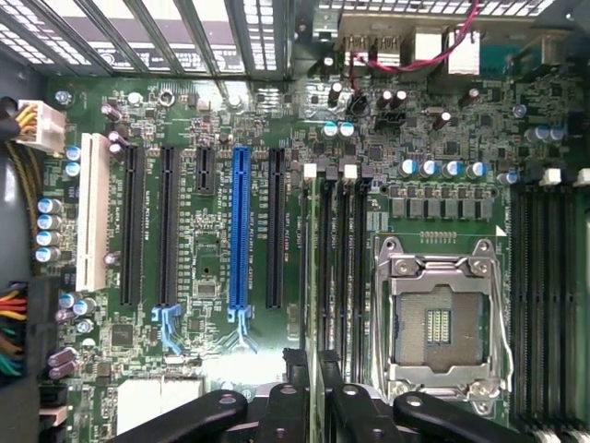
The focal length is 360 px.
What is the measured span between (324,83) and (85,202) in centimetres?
15.1

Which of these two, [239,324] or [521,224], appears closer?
[239,324]

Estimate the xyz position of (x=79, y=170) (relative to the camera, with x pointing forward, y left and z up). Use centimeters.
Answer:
(20.2, 12.1, 3.1)

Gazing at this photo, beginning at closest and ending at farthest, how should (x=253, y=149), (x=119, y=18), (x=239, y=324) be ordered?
(x=119, y=18) < (x=239, y=324) < (x=253, y=149)

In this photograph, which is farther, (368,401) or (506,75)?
(506,75)

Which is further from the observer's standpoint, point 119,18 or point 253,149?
point 253,149

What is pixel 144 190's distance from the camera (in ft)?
0.690

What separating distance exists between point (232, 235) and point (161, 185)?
0.050 meters

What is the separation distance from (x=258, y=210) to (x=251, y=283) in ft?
0.139

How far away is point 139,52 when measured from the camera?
186mm

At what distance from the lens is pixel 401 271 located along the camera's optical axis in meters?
0.207

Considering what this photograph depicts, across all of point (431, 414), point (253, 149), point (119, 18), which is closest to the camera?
point (431, 414)

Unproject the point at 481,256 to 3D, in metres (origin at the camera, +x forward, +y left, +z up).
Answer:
(0.214, -0.111, -0.018)

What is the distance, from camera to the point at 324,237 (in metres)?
0.211

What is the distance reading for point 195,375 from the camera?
207 millimetres

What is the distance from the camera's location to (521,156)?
217mm

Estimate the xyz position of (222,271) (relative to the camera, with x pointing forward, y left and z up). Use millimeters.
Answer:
(210, 41, -27)

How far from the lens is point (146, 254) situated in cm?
20.9

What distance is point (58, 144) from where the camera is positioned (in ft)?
0.668

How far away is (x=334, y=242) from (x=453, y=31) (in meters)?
0.128

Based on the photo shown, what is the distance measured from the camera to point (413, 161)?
0.676ft

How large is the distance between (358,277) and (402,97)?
10.5 centimetres

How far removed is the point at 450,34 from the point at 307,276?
150mm
